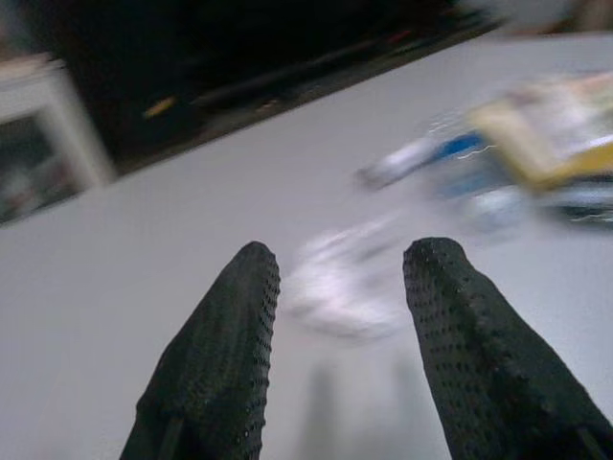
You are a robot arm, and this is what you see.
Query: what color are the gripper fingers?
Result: The gripper fingers are black.
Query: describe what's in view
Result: A blurry shot of a pale tabletop with two gripper fingers in front, a crumpled whitish item between them, and a cluster of assorted items at the right.
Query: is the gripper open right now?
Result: Yes, the fingers are apart.
Query: Let me check the distance from the point at <335, 288> to the surface at <420, 281>. In millimetres, please. No need to be exact. Tell me briefly.
Result: Around 210 millimetres.
